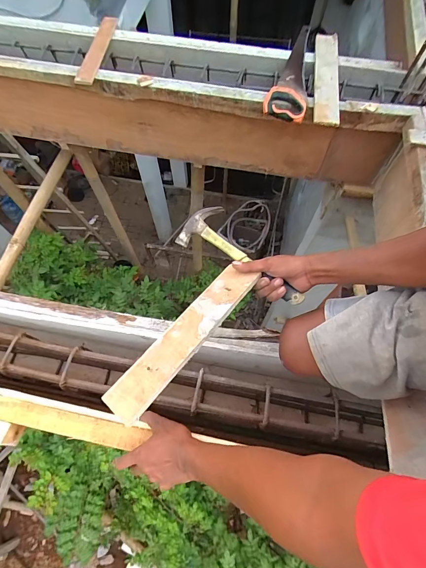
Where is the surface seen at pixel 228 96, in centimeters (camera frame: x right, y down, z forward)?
(5.1, -61.4, 102.5)

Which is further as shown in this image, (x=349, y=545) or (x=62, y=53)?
(x=62, y=53)

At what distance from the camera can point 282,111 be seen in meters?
0.97

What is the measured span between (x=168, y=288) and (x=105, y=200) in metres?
0.76

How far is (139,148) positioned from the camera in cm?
131.0

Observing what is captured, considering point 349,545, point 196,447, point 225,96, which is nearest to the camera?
point 349,545

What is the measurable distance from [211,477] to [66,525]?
198.6 centimetres

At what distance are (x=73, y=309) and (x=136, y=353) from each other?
10.89 inches

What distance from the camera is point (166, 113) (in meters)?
1.16

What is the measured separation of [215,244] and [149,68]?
0.86 metres

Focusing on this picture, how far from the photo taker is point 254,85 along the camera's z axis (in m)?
1.08

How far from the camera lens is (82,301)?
1958mm

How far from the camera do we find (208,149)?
4.104 feet

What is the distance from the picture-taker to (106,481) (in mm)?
1840

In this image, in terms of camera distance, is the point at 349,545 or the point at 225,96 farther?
the point at 225,96

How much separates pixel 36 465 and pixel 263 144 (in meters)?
1.86

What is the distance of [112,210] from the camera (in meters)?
2.02

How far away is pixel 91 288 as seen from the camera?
208.2cm

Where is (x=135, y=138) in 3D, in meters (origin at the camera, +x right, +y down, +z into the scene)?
(-0.312, -0.586, 1.257)

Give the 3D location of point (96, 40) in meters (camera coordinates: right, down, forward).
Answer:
(-0.414, -0.865, 1.108)

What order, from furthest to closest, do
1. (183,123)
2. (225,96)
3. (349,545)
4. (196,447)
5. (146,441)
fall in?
(183,123)
(225,96)
(146,441)
(196,447)
(349,545)

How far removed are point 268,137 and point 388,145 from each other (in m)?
0.45
